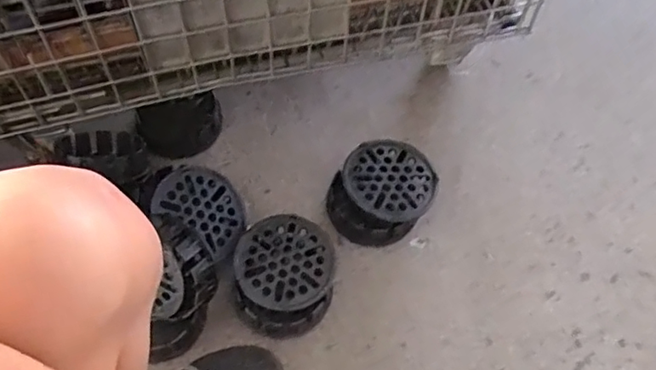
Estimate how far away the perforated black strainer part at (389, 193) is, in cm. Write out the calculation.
Edges: (327, 193), (436, 193)
Actual size ≈ 16.0 cm
Size in pixels = 436 - 327 = 109 px
Focal length ≈ 570 px
Distance = focal length * actual size / size in pixels = 570 * 16.0 / 109 = 83.7 cm
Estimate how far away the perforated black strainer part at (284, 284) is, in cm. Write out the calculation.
Edges: (281, 214), (281, 339)
Actual size ≈ 17.1 cm
Size in pixels = 339 - 214 = 125 px
Distance = focal length * actual size / size in pixels = 570 * 17.1 / 125 = 78.0 cm
